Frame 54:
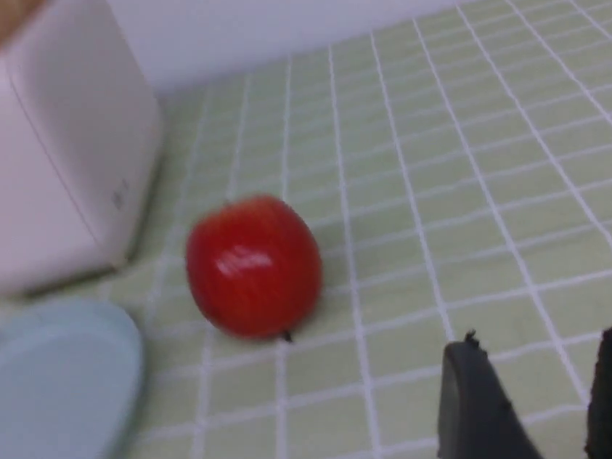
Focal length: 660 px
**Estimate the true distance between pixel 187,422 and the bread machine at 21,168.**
I'd say 20.2cm.

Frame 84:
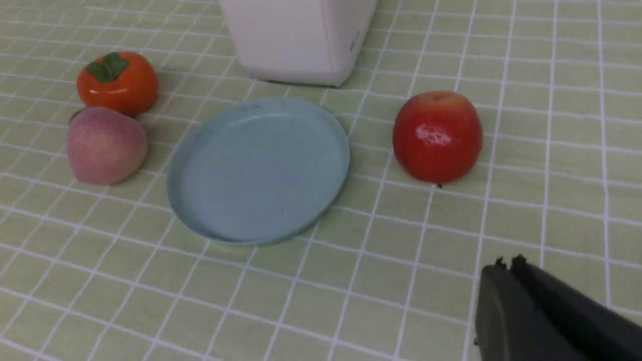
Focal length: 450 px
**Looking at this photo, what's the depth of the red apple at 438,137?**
The red apple at 438,137 sits about 37.7cm away.

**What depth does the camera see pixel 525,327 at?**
I'd estimate 8.6cm.

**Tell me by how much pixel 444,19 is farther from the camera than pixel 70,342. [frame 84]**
by 19.8cm

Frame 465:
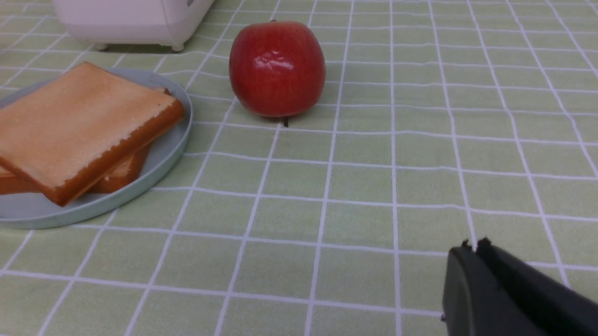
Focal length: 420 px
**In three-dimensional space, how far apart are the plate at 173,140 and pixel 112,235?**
That's roughly 9.5cm.

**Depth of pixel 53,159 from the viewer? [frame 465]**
Its depth is about 28.6cm.

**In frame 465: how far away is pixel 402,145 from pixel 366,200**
About 6.9cm apart.

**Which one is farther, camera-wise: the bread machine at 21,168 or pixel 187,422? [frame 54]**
My answer is the bread machine at 21,168.

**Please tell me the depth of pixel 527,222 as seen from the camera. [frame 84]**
It's roughly 39.6cm from the lens.

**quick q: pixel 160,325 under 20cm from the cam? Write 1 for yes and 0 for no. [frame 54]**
0

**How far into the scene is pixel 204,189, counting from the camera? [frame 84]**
The camera is 46.6cm from pixel 204,189.

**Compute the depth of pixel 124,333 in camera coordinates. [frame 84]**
I'd estimate 38.9cm.

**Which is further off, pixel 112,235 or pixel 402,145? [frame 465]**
Pixel 402,145 is the farther one.

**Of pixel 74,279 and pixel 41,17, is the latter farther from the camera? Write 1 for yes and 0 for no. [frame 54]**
0

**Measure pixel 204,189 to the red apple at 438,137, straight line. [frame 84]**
Just about 23.9cm.

